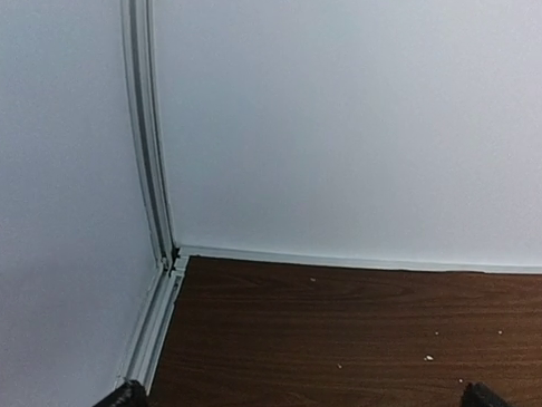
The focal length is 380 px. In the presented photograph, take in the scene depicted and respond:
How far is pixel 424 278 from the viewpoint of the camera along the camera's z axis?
1.888 feet

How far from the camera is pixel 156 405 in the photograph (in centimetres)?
38.9

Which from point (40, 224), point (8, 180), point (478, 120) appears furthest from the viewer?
point (478, 120)

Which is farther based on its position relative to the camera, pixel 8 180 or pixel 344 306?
pixel 344 306

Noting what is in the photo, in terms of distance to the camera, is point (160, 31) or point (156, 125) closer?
point (160, 31)

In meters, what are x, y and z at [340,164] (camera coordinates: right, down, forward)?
(0.100, -0.056, 0.532)

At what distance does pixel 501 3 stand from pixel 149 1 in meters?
0.459

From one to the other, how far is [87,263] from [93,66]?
0.213m

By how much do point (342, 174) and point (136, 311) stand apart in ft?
1.191

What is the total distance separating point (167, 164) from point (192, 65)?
158 mm

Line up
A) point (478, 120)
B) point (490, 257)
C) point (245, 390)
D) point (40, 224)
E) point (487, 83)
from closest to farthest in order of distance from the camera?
1. point (40, 224)
2. point (245, 390)
3. point (487, 83)
4. point (478, 120)
5. point (490, 257)

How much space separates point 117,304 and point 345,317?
31.5 centimetres

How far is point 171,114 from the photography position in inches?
20.12

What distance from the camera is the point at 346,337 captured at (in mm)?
482

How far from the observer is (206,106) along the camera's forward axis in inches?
19.74

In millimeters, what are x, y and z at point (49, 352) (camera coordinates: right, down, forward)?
(-210, 137, 292)

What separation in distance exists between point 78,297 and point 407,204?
1.556ft

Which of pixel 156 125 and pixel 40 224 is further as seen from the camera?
pixel 156 125

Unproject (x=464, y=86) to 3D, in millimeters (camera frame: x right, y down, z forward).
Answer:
(262, -163, 451)

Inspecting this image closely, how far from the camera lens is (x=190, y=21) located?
17.27 inches

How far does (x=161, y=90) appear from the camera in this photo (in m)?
0.493

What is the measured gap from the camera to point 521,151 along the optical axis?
489 millimetres

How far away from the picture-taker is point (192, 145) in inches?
21.07
